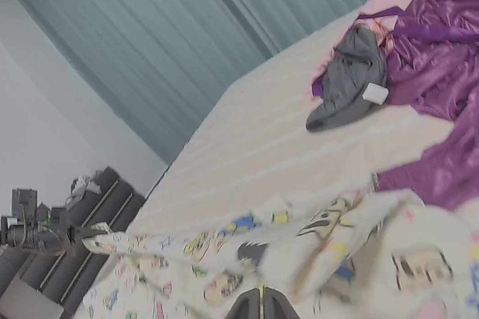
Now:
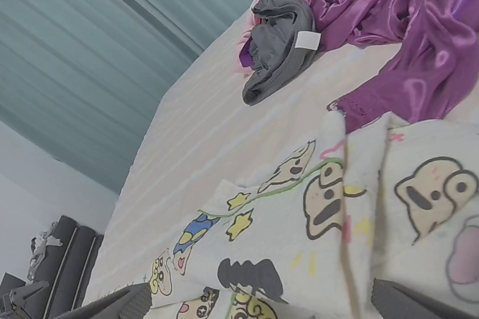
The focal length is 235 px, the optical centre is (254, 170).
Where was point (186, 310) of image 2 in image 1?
[214, 286]
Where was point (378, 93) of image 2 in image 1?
[411, 173]
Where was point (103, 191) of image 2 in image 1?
[153, 157]
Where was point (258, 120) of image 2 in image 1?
[314, 150]
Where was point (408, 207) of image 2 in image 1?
[397, 269]
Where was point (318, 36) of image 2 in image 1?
[385, 92]
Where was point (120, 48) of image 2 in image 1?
[200, 29]
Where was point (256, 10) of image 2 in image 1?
[337, 49]
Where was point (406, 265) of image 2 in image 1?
[382, 305]
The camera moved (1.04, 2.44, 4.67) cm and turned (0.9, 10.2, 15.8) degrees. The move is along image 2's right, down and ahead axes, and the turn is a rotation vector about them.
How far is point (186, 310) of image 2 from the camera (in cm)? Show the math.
Same point in image 1: (214, 286)
Lens distortion: too large to triangulate
Depth by eye ≈ 17.0 cm
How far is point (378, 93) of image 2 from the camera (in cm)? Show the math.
Same point in image 1: (411, 173)
Lens distortion: too large to triangulate
Depth by eye ≈ 13.2 cm
